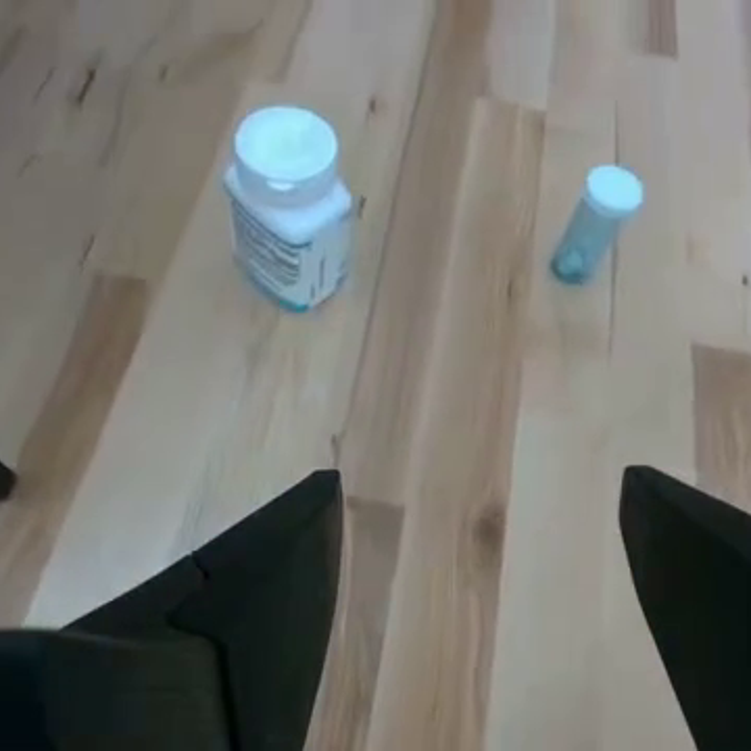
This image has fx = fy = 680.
- For a 2cm opening, is the small bottle at pixel <291, 197> narrow enough?
(a) Yes
(b) No
- b
- Work out how long the small bottle at pixel <291, 197> is.
(a) 9cm
(b) 13cm
- a
- Is the breadth of the white cap at pixel <614, 190> smaller than 5cm?
(a) Yes
(b) No
- a
- What's the length of the vector from the small bottle at pixel <291, 197> to the white cap at pixel <614, 190>?
(a) 14cm
(b) 129cm
(c) 62cm
(d) 30cm
- a
